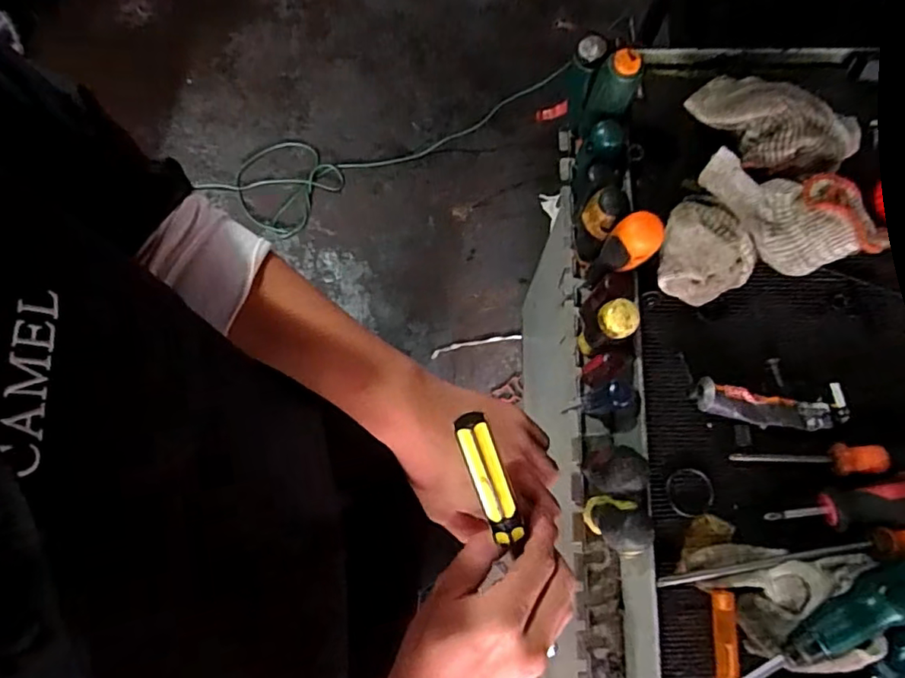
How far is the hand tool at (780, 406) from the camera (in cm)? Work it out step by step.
Edges: (690, 398), (847, 404)
True size across the view ≈ 11.2 cm
Size in pixels = √((847 - 690)² + (404 - 398)²) = 157 px
Focal length ≈ 570 px
Distance = focal length × true size / size in pixels = 570 × 11.2 / 157 = 40.7 cm
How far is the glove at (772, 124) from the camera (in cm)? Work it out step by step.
Edges: (683, 105), (859, 147)
True size across the view ≈ 12.9 cm
Size in pixels = √((859 - 683)² + (147 - 105)²) = 181 px
Distance = focal length × true size / size in pixels = 570 × 12.9 / 181 = 40.6 cm
